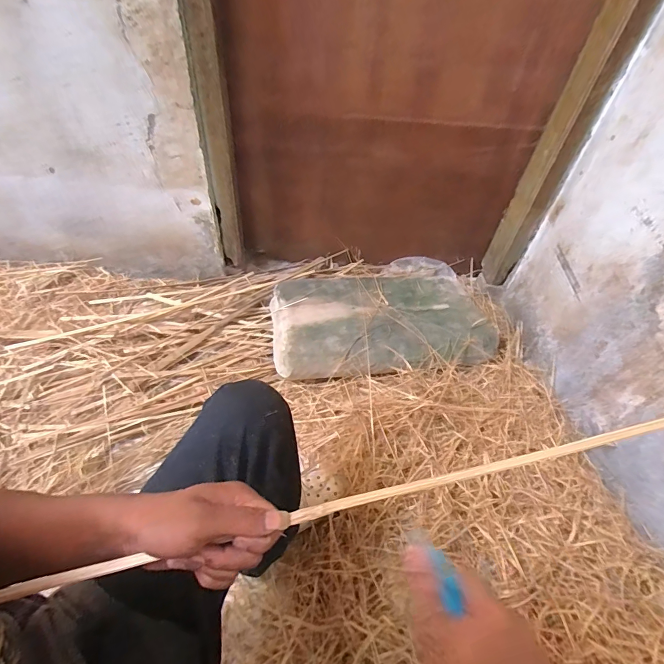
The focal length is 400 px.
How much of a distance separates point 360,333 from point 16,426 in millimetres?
846

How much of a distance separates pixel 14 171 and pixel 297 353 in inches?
34.72

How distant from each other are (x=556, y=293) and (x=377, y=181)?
0.589 metres

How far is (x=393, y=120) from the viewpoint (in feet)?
3.526

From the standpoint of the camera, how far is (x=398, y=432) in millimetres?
914

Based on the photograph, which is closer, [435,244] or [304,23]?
[304,23]

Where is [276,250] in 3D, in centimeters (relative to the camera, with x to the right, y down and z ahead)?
(-19.3, -28.4, 139.6)

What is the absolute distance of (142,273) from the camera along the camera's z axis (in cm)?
130.2

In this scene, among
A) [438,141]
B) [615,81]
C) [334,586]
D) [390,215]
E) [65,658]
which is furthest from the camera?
[390,215]

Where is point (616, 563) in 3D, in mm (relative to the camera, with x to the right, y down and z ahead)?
(463, 376, 653)

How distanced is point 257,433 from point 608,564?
62.2 cm

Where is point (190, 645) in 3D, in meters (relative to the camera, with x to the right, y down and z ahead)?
(-0.153, 0.339, 0.434)

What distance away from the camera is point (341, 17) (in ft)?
2.995

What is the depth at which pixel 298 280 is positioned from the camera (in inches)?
48.11

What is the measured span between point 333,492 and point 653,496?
1.907ft

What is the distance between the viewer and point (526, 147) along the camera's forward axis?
1061mm

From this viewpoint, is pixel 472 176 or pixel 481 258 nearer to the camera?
pixel 472 176

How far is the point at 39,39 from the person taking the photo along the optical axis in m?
0.827

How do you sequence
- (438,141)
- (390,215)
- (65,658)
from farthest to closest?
(390,215) > (438,141) > (65,658)

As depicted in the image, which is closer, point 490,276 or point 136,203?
point 136,203

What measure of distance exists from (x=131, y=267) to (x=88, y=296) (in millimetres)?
156

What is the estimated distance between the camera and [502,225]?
1.243m

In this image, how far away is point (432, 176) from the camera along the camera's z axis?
3.807 feet
